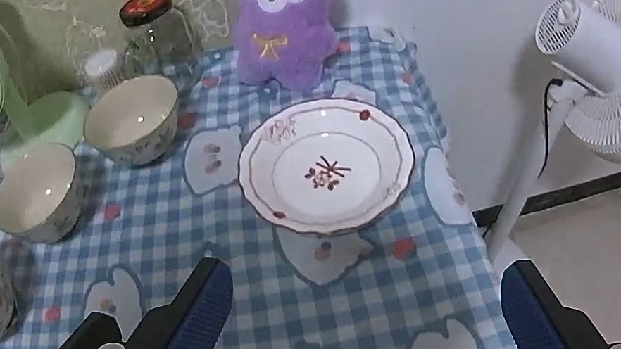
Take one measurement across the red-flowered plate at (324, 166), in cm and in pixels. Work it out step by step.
Real span ≈ 17.5 cm
Edges: (240, 182), (412, 149)
Span in the image = √((412 − 240)² + (182 − 149)²) = 175 px
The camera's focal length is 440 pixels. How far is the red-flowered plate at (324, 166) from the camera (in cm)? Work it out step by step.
Depth = focal length × real span ÷ span in the image = 440 × 17.5 ÷ 175 = 44.0 cm
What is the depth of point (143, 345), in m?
0.075
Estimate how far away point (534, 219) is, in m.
1.235
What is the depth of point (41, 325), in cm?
33.6
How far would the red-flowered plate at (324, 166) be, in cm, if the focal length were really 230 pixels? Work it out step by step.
Depth = focal length × real span ÷ span in the image = 230 × 17.5 ÷ 175 = 23.0 cm
